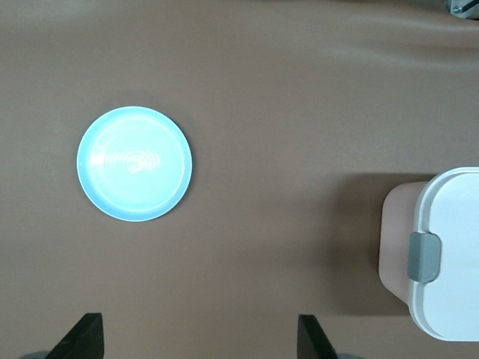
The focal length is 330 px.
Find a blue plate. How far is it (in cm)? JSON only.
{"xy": [134, 164], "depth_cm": 54.8}
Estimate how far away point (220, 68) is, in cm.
54.7
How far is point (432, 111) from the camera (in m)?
0.571
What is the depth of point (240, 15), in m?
0.541
